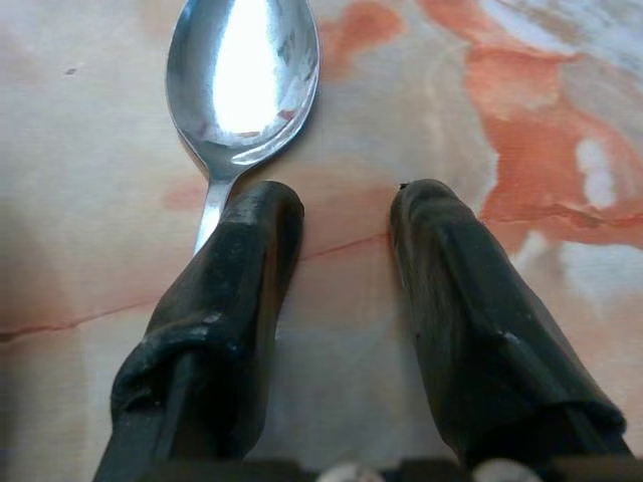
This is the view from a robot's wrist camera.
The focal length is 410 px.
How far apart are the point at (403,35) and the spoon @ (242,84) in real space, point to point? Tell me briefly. Somewhere around 0.061 m.
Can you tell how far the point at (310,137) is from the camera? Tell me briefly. Estimated at 0.115 m.
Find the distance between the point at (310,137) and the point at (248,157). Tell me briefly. Roughly 0.019 m.
